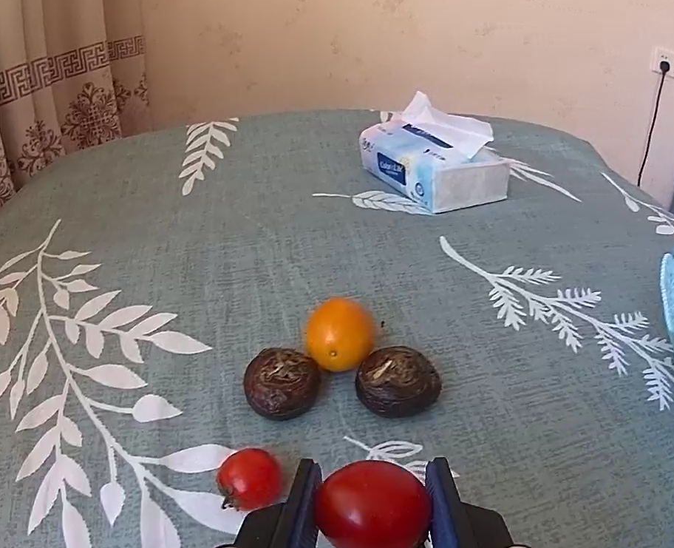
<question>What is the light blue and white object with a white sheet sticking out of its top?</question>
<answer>It is a pack of tissues.</answer>
<question>Depth ordering question: the smaller tomato located at (249,477) in front of the surface at (240,441) relative to the camera? Yes or no?</question>
<answer>Yes.</answer>
<question>How far are the tissue box located at (433,163) and the smaller tomato located at (249,477) from each other? Spell it out.</question>
<answer>Eleven inches.</answer>
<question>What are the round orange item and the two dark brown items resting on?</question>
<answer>A table covered with a cloth</answer>
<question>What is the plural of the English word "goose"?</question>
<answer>Geese</answer>
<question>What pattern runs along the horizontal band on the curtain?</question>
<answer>A Greek key pattern</answer>
